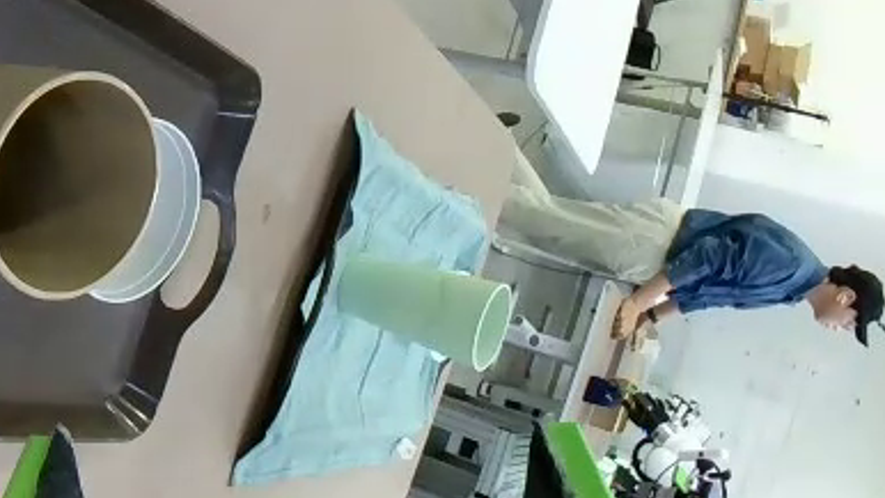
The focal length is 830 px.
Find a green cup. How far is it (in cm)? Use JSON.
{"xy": [452, 313], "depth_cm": 76.4}
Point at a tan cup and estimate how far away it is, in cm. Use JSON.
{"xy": [28, 164], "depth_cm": 37.3}
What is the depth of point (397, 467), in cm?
113.1
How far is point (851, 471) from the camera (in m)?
4.196
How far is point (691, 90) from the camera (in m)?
4.309
